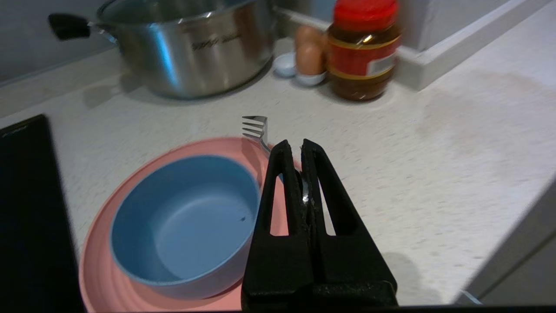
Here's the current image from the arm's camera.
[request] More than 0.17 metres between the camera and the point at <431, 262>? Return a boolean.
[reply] true
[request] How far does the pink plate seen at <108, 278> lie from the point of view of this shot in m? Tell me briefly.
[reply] It's roughly 0.225 metres from the lens.
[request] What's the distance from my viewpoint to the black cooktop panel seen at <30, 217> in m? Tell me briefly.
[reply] 0.307 metres.
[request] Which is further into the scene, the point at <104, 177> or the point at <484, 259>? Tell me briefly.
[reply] I think the point at <104, 177>.
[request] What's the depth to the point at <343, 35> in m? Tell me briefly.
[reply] About 0.320 metres.
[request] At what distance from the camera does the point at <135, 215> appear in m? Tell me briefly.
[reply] The point at <135, 215> sits about 0.246 metres away.
